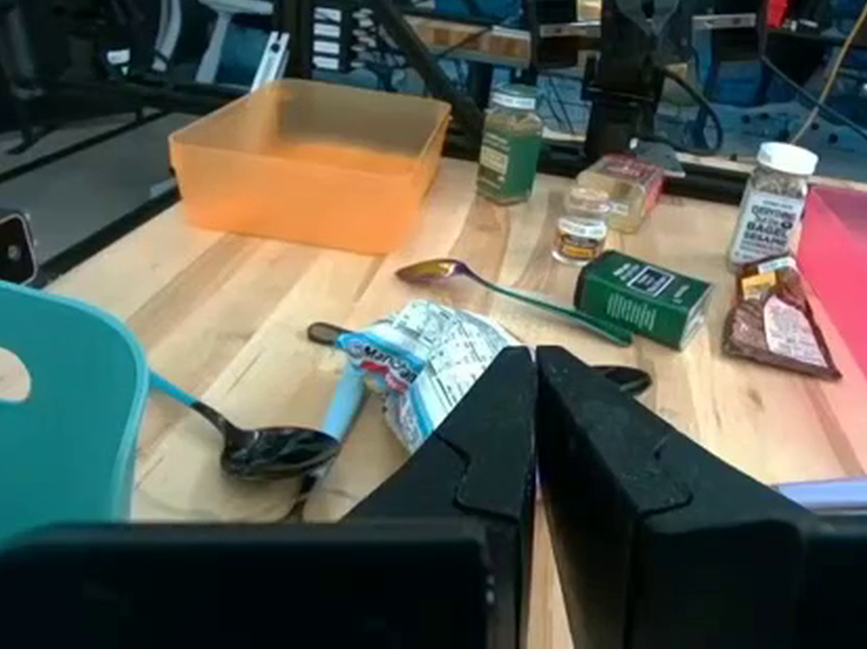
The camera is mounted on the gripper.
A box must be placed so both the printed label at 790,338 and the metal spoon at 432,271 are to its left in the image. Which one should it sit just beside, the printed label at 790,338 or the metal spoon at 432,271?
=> The printed label.
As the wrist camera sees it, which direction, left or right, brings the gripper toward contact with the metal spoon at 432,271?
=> Left.
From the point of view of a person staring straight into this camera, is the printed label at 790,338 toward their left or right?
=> Left.
